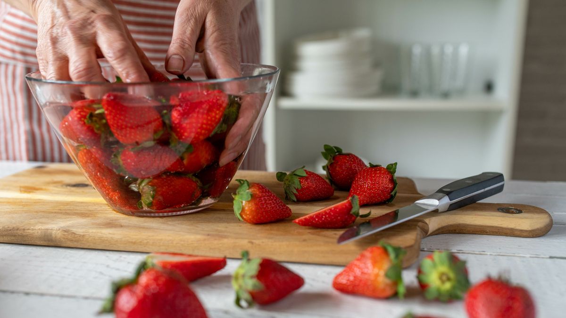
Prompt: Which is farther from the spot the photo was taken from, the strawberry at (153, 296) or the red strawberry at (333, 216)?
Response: The red strawberry.

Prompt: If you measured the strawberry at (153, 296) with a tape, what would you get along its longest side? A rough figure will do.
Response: Around 54mm.

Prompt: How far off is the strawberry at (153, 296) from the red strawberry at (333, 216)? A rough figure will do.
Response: Around 187mm.

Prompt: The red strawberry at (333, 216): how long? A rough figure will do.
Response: Around 60mm.

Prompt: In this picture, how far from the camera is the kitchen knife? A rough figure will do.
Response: Around 667mm.

